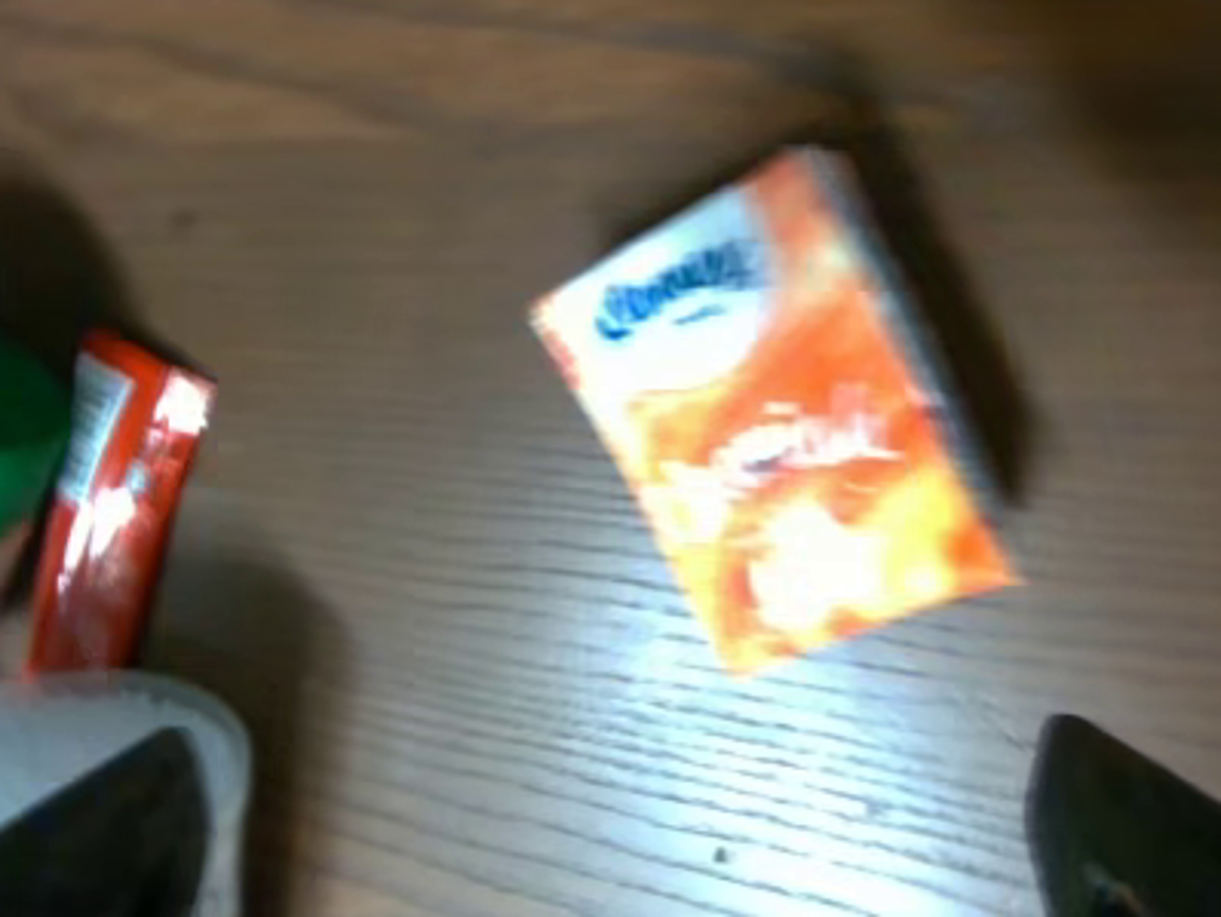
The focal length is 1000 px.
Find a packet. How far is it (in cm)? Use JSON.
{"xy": [728, 341], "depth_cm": 15.3}
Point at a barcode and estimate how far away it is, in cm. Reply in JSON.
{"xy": [102, 387], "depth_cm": 22.7}
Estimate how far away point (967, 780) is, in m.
0.19
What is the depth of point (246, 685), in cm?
24.2
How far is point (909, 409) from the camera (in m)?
0.15
